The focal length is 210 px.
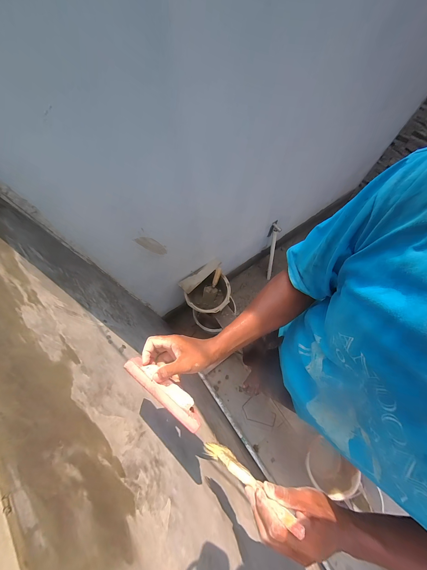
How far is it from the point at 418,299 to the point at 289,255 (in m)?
0.226

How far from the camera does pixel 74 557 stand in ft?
0.554

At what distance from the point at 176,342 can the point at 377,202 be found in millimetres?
337

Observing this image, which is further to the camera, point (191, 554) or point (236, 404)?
point (236, 404)

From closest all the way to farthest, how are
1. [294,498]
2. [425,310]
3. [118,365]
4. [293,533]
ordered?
[425,310], [293,533], [294,498], [118,365]

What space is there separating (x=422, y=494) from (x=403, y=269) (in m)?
0.198

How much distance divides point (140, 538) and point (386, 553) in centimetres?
31.1

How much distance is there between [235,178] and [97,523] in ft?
2.850

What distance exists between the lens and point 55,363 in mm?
289

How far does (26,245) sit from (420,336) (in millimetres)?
608

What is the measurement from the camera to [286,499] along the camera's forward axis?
289 millimetres

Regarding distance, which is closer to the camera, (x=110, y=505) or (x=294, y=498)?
(x=110, y=505)

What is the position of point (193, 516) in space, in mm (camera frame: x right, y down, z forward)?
(-35, 399, 361)

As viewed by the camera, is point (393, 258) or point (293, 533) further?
point (293, 533)

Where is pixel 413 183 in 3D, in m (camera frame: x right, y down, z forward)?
(0.170, -0.086, 0.178)

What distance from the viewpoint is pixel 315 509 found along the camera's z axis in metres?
0.284

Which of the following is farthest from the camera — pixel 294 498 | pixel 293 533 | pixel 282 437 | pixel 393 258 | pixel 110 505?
pixel 282 437

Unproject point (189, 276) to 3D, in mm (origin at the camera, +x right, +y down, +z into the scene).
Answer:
(-149, -53, 1279)

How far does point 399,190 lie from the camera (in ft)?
0.608

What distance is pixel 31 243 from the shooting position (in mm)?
446

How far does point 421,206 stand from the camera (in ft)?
0.567

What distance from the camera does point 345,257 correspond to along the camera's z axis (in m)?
0.247

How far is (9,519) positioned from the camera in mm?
149
